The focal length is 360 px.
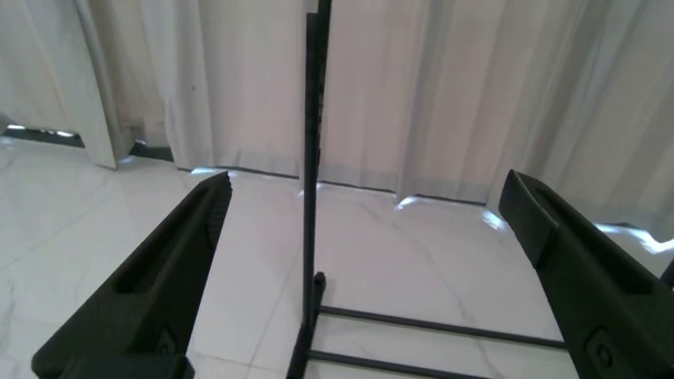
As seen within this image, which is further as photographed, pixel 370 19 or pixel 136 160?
pixel 136 160

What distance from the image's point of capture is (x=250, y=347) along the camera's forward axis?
859mm

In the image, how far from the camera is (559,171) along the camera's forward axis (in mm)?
1304

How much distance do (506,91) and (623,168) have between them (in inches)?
21.07

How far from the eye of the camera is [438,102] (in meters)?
1.340

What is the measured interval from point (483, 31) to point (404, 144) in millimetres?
460

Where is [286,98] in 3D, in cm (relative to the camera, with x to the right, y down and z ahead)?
(-19.7, -35.6, 141.7)

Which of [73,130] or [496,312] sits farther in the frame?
[73,130]

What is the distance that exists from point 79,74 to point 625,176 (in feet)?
6.915

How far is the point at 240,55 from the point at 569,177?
1349 mm

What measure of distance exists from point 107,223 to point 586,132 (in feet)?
5.603

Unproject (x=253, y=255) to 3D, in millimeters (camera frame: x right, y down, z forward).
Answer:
(-266, 213, 1148)

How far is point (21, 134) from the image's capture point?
5.551 ft

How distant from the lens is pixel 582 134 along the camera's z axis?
1.271 metres

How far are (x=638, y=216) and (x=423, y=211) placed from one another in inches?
33.31

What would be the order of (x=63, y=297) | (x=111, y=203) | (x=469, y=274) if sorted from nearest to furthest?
(x=63, y=297), (x=469, y=274), (x=111, y=203)

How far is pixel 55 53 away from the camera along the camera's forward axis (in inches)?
52.45

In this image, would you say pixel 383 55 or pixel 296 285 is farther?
pixel 383 55

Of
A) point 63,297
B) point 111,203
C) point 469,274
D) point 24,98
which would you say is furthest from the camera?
point 24,98

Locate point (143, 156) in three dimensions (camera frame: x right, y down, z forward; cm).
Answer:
(-89.3, -15.2, 164.8)

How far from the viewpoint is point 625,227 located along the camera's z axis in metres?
1.436

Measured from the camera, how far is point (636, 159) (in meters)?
1.288

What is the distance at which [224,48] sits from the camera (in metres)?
1.360
